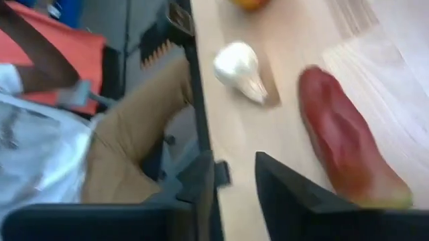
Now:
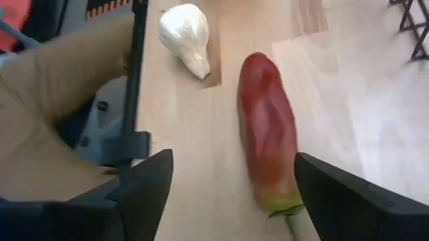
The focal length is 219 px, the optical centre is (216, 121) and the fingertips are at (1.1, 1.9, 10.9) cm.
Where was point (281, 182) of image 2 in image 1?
[371, 188]
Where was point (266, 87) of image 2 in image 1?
[328, 99]
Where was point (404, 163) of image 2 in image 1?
out of view
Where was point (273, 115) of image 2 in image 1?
[343, 124]
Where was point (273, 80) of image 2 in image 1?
[334, 90]
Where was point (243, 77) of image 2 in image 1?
[302, 93]
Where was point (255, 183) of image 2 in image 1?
[338, 192]
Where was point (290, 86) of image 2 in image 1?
[353, 90]
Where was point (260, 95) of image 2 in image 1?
[324, 107]
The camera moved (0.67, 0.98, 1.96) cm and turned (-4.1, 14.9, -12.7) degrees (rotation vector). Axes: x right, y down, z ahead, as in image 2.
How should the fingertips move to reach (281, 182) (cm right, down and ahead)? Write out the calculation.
In image 1: (371, 188)
Lens distortion: small
With the camera's turn undone = (371, 188) rotated by (4.1, -14.9, 12.7) degrees = (282, 186)
Parallax in y = 186 - 182 = 4 px, too small to triangulate
Depth: about 13.6 cm
Right of the camera = (x - centre x) * depth / focal length = (281 - 216) * 13.6 / 219 = 4.0 cm
Down from the camera = (y - centre y) * depth / focal length = (182 - 121) * 13.6 / 219 = 3.8 cm
From the fingertips = (right, down, depth) - fingertips = (4.0, 3.8, 13.6) - (1.1, 1.9, 10.9) = (2.9, 1.9, 2.7) cm
Is that point where the fingertips would close? no
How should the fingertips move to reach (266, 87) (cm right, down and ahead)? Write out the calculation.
In image 1: (328, 99)
Lens distortion: small
With the camera's turn undone = (328, 99) rotated by (4.1, -14.9, 12.7) degrees = (268, 103)
Parallax in y = 103 - 87 = 16 px
Pixels from centre = 103 - 121 = -18 px
Depth = (focal length * move down - pixels from centre * move ahead) / parallax = (219 * 0.98 - (-18) * 1.96) / 16 = (214.62 - (-35.28)) / 16 = 249.9 / 16 = 15.6 cm
Right of the camera = (x - centre x) * depth / focal length = (266 - 216) * 15.6 / 219 = 3.6 cm
Down from the camera = (y - centre y) * depth / focal length = (87 - 121) * 15.6 / 219 = -2.4 cm
From the fingertips = (right, down, depth) - fingertips = (3.6, -2.4, 15.6) - (1.1, 1.9, 10.9) = (2.5, -4.3, 4.7) cm
Is that point where the fingertips would close? no
